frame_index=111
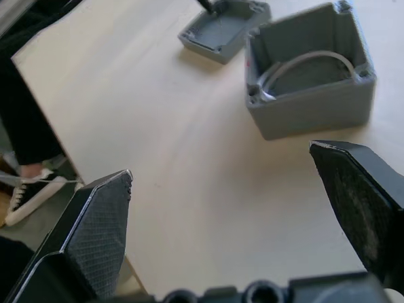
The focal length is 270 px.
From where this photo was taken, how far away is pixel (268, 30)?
roughly 204 mm
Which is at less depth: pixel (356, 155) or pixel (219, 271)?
pixel (356, 155)
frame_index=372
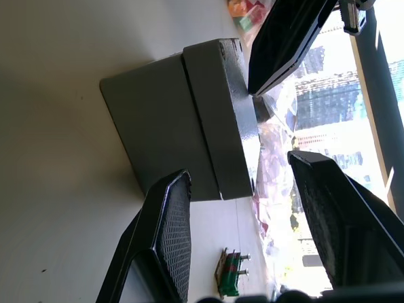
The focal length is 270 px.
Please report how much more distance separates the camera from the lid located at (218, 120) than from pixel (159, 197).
roughly 29 mm
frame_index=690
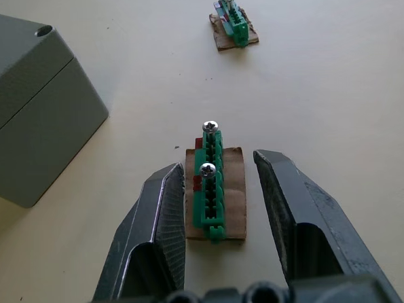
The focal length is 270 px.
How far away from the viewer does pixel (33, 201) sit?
roughly 132 mm
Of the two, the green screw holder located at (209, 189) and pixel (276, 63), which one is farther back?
pixel (276, 63)
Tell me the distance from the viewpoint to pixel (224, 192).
roughly 118 mm
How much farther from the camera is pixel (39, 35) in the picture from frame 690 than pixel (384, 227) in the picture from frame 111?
50 mm
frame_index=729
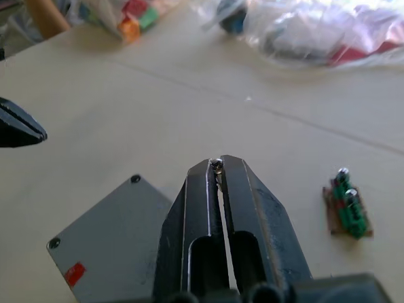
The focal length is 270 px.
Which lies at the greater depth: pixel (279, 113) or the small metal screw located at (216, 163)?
pixel (279, 113)
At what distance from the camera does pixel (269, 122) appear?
roughly 284 mm
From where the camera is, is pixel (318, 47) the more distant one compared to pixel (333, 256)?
yes
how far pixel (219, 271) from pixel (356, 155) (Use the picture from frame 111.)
roughly 133 mm
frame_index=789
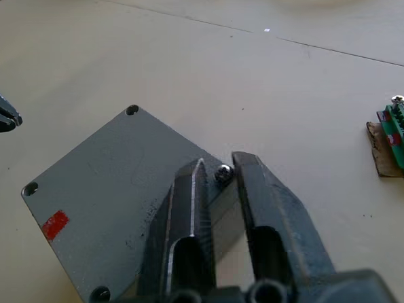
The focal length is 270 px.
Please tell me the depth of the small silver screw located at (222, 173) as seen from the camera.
roughly 106 mm
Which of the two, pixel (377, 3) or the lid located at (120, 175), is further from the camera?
pixel (377, 3)
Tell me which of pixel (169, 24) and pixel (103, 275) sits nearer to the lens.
pixel (103, 275)
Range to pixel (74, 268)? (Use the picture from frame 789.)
roughly 95 mm
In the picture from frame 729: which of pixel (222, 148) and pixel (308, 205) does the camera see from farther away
pixel (222, 148)
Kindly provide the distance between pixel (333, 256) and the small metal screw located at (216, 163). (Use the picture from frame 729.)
roughly 142 mm
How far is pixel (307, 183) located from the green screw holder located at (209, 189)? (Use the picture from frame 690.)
roughly 45 mm
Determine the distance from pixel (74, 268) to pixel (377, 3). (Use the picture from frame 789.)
roughly 339 mm
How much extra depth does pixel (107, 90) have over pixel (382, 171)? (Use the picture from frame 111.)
roughly 283 mm
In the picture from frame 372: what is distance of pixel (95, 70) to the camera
roughly 115 mm
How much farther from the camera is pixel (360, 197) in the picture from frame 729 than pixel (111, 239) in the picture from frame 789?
103 mm
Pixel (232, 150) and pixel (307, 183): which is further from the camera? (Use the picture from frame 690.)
pixel (232, 150)
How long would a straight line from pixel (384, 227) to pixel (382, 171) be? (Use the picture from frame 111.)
roughly 14 mm
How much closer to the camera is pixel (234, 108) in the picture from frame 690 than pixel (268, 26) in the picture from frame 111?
50 mm
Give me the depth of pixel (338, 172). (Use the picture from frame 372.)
roughly 76 mm
